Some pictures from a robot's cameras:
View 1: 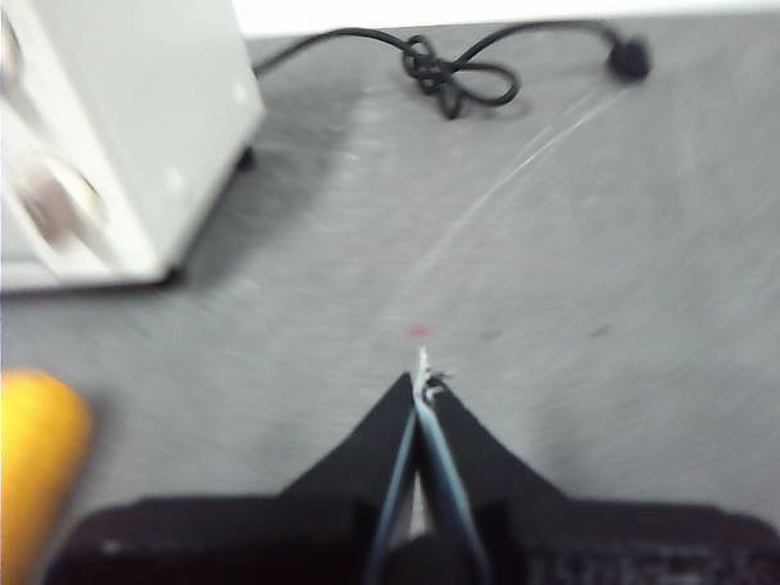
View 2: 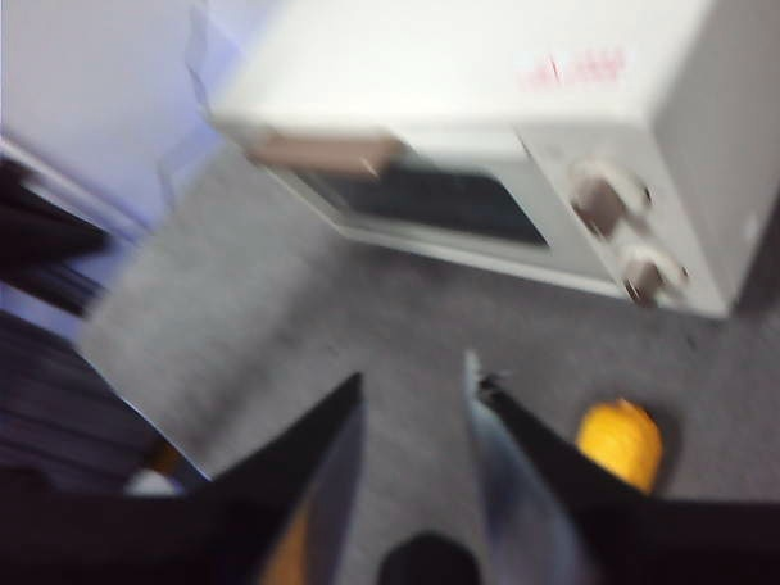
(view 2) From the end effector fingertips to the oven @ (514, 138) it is 0.16 meters.
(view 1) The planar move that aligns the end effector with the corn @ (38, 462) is 0.15 meters left and 0.08 meters down.
